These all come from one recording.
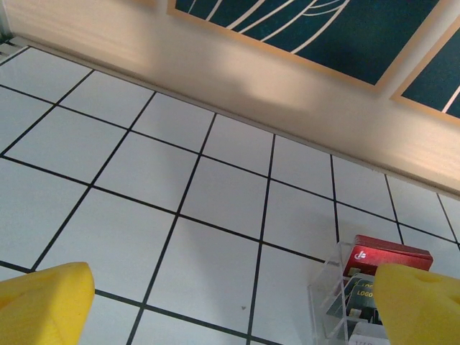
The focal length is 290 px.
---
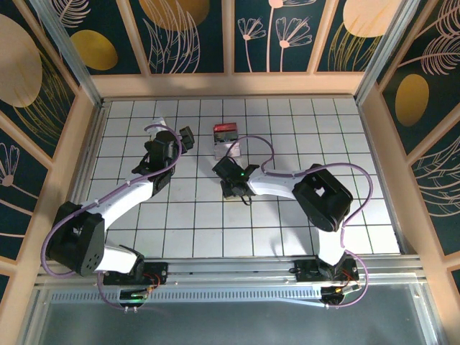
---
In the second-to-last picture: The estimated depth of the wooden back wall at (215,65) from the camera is 43.4 cm.
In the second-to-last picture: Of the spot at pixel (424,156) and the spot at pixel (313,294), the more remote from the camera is the spot at pixel (424,156).
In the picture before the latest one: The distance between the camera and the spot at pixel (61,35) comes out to 44.3 cm.
